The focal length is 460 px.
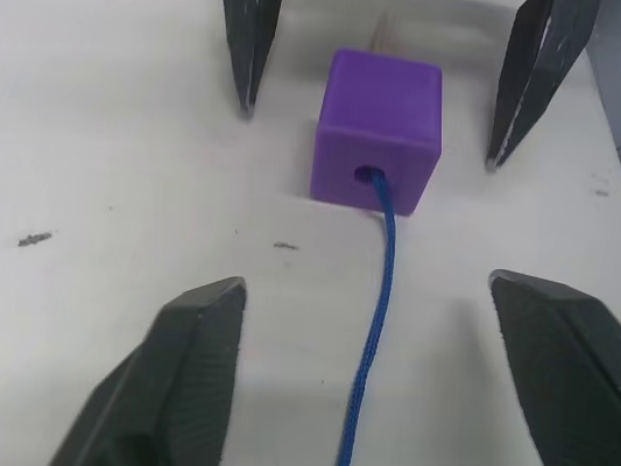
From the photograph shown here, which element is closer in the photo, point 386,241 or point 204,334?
point 204,334

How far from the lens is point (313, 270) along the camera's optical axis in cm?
11.7

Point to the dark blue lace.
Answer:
(376, 320)

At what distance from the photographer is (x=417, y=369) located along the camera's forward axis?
104mm

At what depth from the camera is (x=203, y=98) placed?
0.14 meters

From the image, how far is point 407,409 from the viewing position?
3.92 inches

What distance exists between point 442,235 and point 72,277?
0.10m

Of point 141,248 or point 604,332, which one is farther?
point 141,248

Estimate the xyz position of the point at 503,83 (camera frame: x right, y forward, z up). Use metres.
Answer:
(0.057, 0.133, 0.044)

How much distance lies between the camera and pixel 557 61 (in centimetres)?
11.6

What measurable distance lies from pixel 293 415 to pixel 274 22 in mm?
107

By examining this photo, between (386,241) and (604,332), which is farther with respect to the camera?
(386,241)

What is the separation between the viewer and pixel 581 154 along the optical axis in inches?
5.64

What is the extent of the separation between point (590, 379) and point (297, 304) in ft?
0.22

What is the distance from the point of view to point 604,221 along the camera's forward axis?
131mm

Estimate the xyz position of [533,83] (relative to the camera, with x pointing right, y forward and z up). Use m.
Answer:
(0.059, 0.119, 0.040)

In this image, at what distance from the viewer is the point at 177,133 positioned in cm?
13.6

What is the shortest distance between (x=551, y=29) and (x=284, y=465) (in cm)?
12.4
